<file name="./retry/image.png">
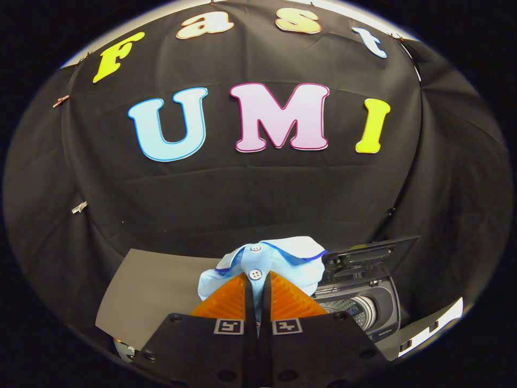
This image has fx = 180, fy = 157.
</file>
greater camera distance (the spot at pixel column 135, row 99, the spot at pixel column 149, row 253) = The spot at pixel column 135, row 99
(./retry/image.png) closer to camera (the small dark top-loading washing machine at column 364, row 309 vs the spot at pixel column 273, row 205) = The small dark top-loading washing machine at column 364, row 309
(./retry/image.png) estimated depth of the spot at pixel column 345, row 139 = 67.6 centimeters
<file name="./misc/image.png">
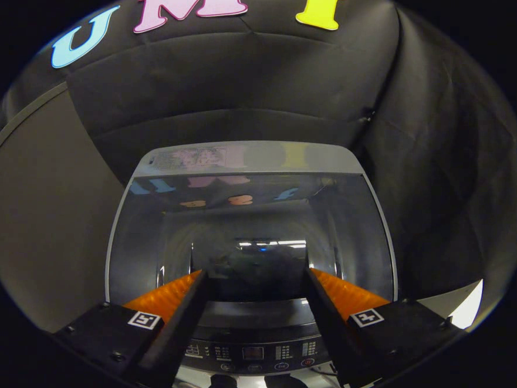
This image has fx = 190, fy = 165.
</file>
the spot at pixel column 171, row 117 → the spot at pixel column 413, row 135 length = 82.3 centimeters
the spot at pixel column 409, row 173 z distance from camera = 58.0 centimeters
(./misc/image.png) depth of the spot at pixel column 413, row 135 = 50.2 centimeters
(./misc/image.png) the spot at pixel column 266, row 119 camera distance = 54.2 centimeters
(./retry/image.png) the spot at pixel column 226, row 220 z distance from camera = 87.8 centimeters
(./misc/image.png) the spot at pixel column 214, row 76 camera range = 39.6 centimeters
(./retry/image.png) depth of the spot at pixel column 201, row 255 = 101.5 centimeters
